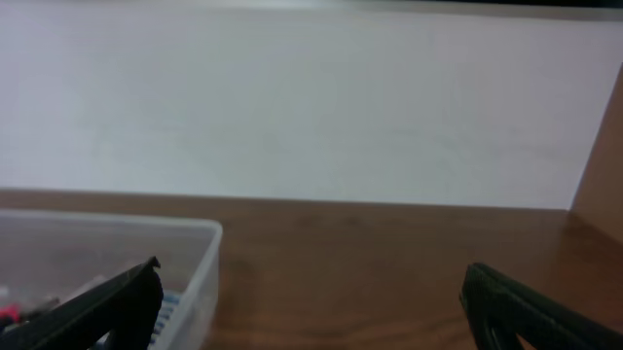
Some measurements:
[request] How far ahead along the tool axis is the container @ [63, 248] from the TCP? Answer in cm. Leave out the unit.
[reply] 21.3
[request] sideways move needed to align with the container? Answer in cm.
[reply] 27.9 left
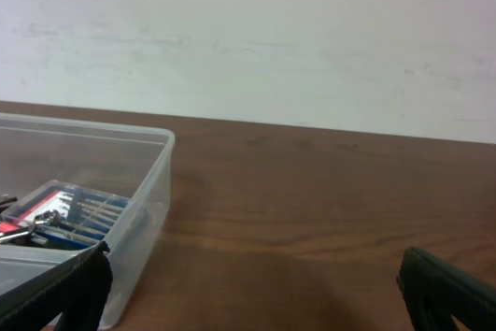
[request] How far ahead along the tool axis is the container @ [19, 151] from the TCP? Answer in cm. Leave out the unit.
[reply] 24.2
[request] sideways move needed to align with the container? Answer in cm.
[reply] 26.8 left
